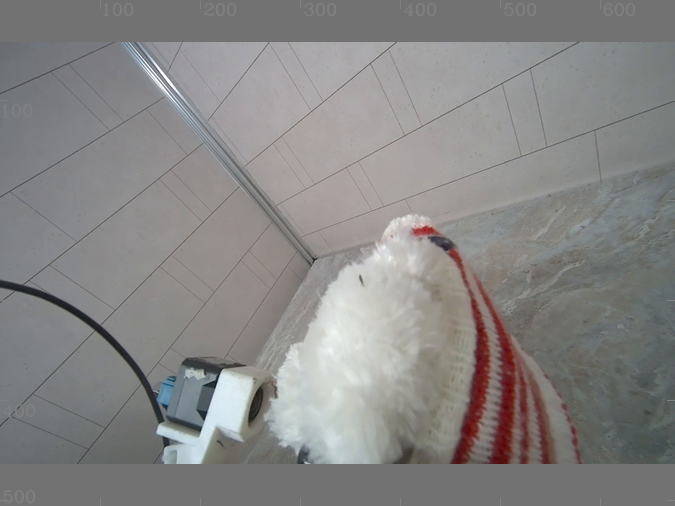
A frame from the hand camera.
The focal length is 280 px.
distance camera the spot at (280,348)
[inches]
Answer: ~26.4 inches
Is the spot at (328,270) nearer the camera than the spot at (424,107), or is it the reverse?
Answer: the spot at (424,107)
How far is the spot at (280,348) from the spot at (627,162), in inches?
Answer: ~28.6 inches
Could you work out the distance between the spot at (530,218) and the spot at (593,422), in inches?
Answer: ~12.6 inches
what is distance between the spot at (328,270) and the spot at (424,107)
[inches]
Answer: ~17.8 inches
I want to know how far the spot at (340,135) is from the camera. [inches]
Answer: ~25.0 inches
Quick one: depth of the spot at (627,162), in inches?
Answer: ~17.3 inches
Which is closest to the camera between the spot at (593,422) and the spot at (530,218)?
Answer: the spot at (593,422)
